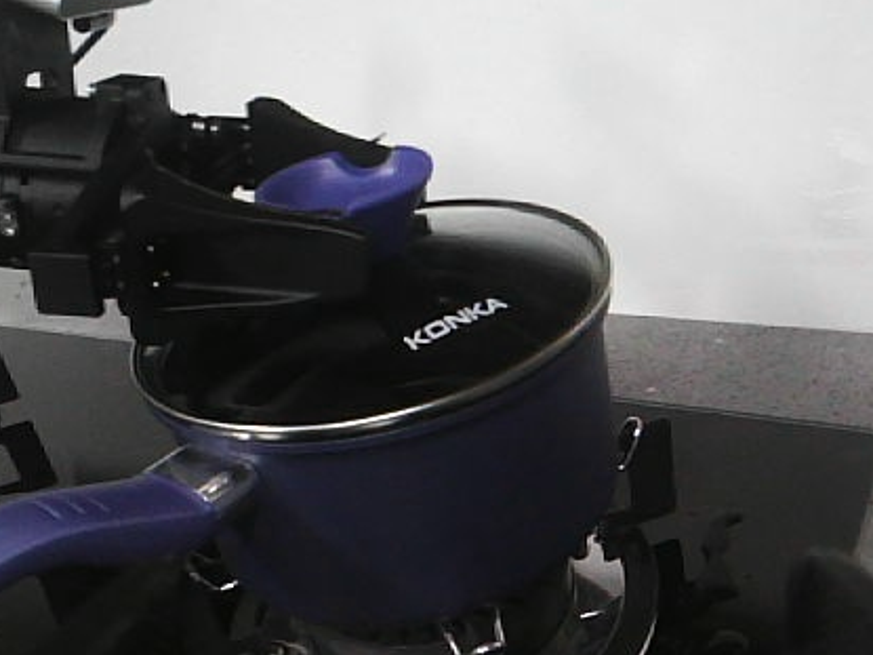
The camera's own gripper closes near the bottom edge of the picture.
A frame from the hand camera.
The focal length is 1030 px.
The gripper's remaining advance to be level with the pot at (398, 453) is 0.157 m.
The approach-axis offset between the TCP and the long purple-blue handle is 0.145 m.
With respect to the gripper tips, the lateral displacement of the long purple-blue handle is 0.091 m left.
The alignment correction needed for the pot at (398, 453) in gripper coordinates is 0.026 m left and 0.056 m down.
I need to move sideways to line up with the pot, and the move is 0.026 m left.
